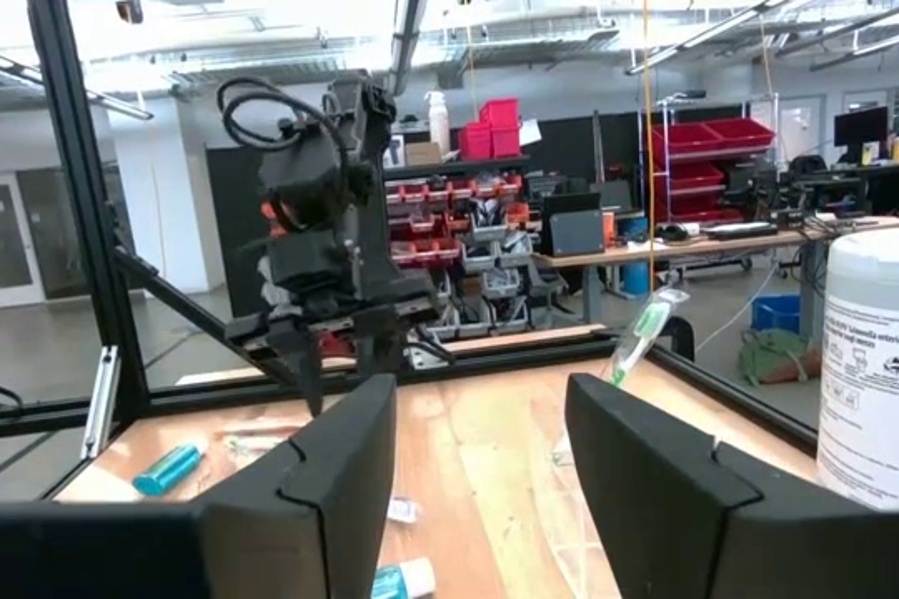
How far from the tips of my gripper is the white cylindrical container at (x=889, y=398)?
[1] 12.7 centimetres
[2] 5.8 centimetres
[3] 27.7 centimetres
[3]
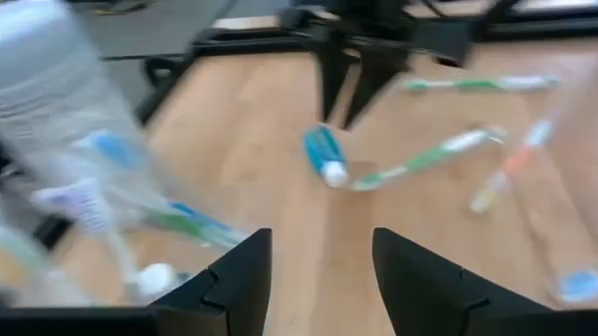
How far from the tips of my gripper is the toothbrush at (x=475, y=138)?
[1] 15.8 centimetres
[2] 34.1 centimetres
[2]
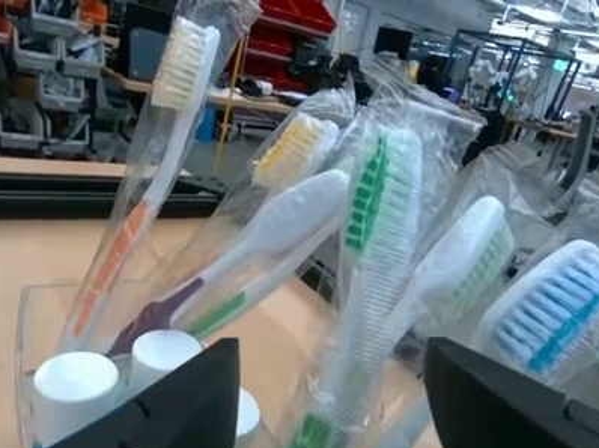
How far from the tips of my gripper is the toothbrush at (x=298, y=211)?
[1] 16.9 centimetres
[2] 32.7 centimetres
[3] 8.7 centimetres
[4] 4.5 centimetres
[4]
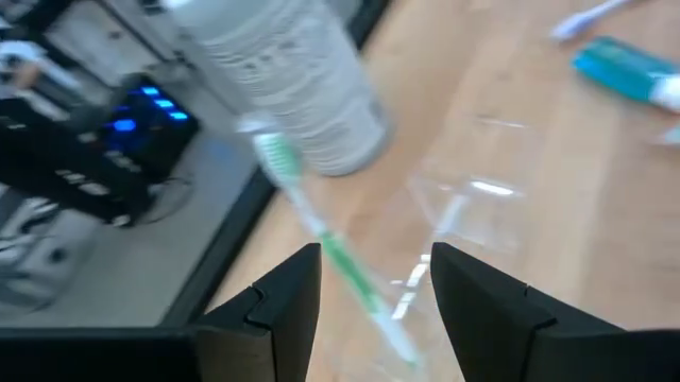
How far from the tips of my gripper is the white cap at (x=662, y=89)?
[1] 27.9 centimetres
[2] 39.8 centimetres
[1]
